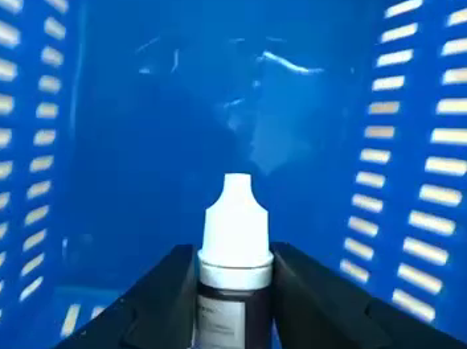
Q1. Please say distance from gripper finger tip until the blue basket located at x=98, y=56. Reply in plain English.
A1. Straight-line range from the fingertips to the blue basket located at x=98, y=56: 76mm.

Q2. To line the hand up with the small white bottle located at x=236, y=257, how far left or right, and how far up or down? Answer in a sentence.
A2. To center the small white bottle located at x=236, y=257 on the tool axis, the gripper moves 2mm left and 10mm up.

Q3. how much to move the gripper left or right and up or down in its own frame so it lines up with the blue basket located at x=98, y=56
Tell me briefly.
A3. Shift 40mm left and 50mm up.

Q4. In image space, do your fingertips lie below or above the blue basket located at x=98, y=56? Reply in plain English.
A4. The fingertips appear below the blue basket located at x=98, y=56 in the image.

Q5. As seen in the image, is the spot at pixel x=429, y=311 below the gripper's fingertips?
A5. Yes.

